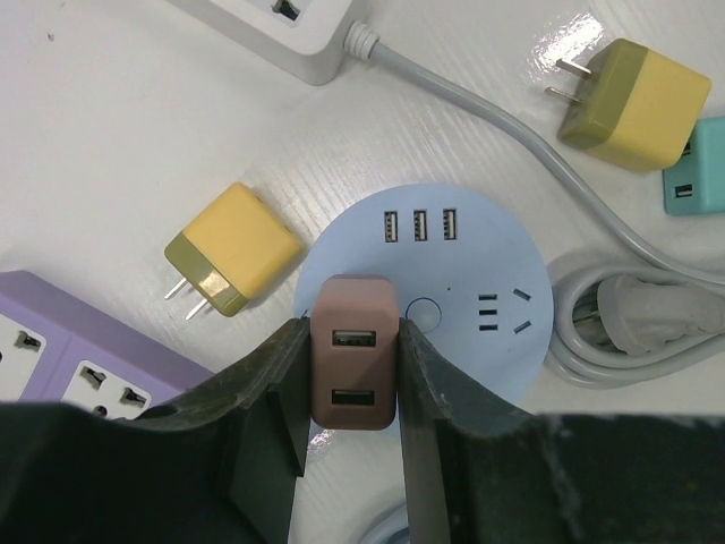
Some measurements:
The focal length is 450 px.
farther from lens, the pink plug at pixel (354, 367) or the round blue power strip at pixel (453, 285) ... the round blue power strip
dist the pink plug at pixel (354, 367) to the purple power strip at pixel (68, 363) ... 149 mm
the white power strip at pixel (284, 27) z distance from camera ... 172 mm
the purple power strip at pixel (68, 363) distance from viewpoint ... 182 mm
